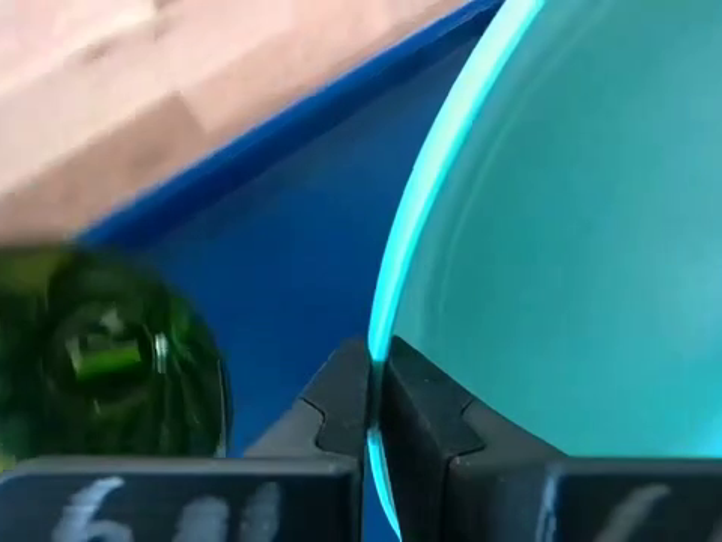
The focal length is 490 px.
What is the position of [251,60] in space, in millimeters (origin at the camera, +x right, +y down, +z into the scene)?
(-68, -130, 299)

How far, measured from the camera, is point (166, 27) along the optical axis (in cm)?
27.9

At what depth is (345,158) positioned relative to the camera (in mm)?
319

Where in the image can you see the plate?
[599,226]

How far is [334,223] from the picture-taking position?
313 mm

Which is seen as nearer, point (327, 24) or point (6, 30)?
point (6, 30)

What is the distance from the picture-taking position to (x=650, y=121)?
0.114 metres

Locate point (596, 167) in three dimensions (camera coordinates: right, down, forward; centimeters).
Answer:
(5.4, -2.4, 11.6)

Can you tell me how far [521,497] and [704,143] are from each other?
0.114 metres

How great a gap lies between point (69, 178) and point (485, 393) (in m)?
0.243

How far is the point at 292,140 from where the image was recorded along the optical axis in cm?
29.6

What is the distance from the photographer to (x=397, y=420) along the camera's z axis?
0.269 ft

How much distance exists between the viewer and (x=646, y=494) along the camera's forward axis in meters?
0.037

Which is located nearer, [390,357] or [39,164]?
[390,357]

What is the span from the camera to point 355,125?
32.3 centimetres

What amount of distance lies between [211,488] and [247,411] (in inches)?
10.45

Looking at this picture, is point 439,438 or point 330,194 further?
point 330,194

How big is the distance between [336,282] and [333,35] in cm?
16.4
